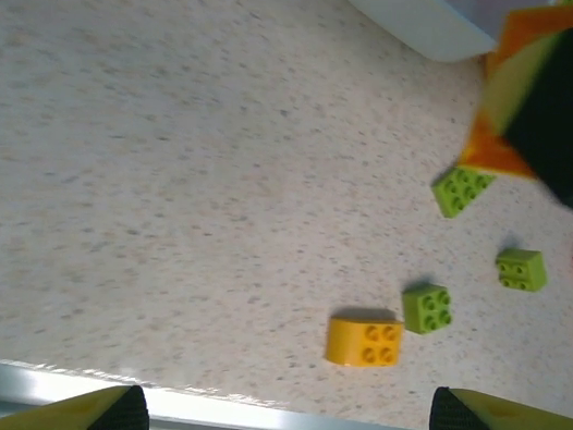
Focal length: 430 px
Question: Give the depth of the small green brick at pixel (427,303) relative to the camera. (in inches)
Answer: About 12.6 in.

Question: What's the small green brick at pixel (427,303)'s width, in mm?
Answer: About 35 mm.

